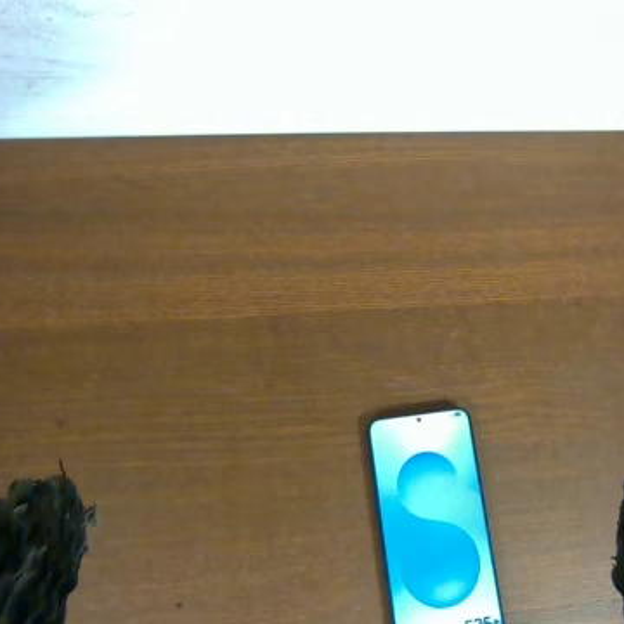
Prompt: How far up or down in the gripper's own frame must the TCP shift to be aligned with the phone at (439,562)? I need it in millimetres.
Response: Down: 251 mm.

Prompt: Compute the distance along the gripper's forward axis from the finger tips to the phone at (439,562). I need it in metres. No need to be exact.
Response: Around 0.20 m.

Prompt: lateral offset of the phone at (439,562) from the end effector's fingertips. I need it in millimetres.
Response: Right: 53 mm.

